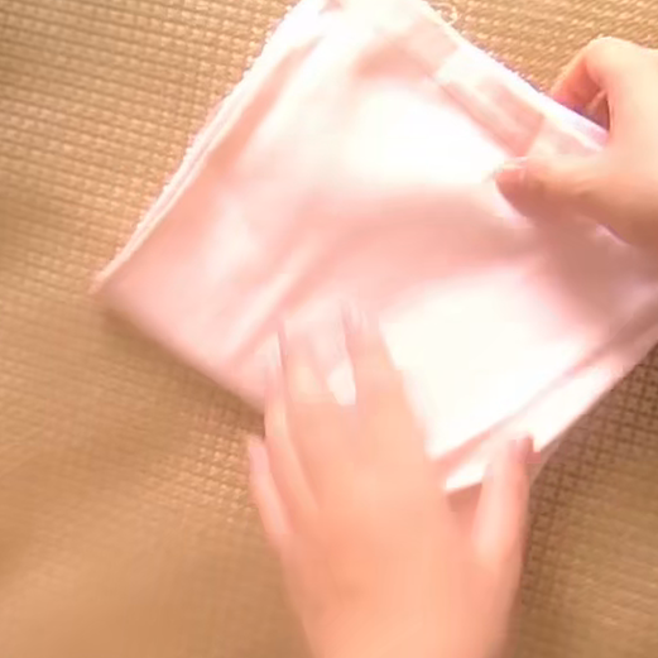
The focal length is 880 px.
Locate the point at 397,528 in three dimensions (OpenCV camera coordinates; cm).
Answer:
(2.4, 6.9, 30.5)

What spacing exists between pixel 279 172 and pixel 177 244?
0.054m

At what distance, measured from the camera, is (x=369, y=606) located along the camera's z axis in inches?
11.79

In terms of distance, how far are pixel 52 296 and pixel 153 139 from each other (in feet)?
0.278

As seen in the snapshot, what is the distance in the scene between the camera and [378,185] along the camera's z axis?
35.8 centimetres

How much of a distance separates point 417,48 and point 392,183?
56 mm

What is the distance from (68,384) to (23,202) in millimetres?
85

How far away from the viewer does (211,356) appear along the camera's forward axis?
376 mm

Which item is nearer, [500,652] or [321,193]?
[500,652]

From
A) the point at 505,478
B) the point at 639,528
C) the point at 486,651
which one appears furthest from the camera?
the point at 639,528

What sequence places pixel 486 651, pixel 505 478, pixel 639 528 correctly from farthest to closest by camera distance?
pixel 639 528
pixel 505 478
pixel 486 651

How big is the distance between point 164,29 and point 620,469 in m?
0.281

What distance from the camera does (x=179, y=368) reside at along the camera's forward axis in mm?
395

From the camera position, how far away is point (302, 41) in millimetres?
355

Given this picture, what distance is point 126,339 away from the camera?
39.8 cm

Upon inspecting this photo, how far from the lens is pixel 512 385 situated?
0.367 metres

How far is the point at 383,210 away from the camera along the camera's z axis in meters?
0.359

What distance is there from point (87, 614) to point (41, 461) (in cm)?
7.3

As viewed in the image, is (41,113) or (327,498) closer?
(327,498)

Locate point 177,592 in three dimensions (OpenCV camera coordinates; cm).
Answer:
(-6.8, 11.9, 40.4)

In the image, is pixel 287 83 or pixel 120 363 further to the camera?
pixel 120 363

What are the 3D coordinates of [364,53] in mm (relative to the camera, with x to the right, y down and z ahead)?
(14, -112, 353)

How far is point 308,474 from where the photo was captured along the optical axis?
0.326m
